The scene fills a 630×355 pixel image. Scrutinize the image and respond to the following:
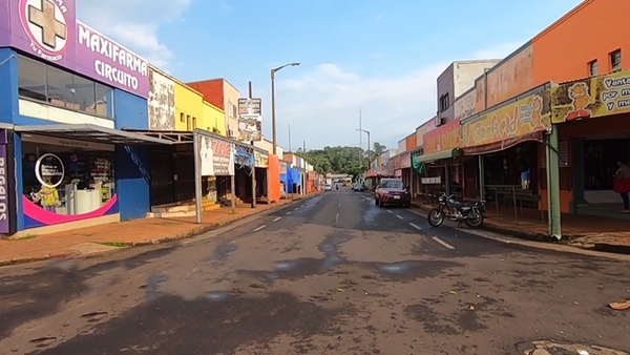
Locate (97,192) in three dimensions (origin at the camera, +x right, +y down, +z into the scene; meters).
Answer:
(-8.29, 0.58, 17.05)

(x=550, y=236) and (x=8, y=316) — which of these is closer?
(x=8, y=316)

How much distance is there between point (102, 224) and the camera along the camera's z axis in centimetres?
1714

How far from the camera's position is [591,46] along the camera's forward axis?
49.8 ft

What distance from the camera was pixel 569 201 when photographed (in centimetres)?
1681

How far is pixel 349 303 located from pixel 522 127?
380 inches

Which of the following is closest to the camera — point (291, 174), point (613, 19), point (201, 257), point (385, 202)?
point (201, 257)

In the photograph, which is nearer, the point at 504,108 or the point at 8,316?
the point at 8,316

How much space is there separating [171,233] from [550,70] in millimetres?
15459

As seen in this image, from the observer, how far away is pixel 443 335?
487 centimetres

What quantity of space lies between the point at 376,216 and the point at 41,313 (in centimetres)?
1607

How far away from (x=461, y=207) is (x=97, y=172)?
1352 cm

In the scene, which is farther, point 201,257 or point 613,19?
point 613,19

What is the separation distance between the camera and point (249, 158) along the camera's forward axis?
89.7 feet

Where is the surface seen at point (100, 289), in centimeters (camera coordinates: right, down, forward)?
(-351, 183, 733)

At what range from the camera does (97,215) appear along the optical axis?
16906 millimetres

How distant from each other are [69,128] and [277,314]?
1009 centimetres

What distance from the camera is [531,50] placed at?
750 inches

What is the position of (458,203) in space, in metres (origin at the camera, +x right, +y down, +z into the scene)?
(4.96, 0.89, 15.51)

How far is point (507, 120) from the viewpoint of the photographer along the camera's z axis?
14500 mm

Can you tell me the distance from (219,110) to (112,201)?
48.7 ft

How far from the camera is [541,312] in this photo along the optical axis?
221 inches

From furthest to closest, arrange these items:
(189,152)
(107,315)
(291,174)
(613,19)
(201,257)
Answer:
1. (291,174)
2. (189,152)
3. (613,19)
4. (201,257)
5. (107,315)
